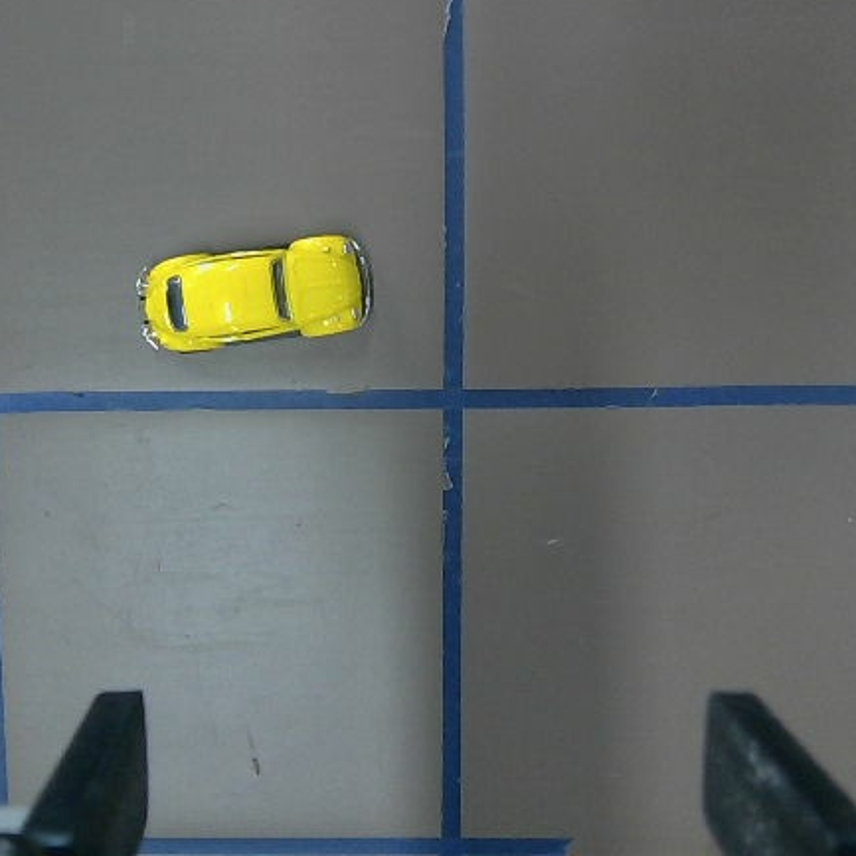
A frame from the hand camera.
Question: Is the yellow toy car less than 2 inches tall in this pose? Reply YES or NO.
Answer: YES

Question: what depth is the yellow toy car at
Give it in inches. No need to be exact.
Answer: 17

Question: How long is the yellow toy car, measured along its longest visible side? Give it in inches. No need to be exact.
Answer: 4

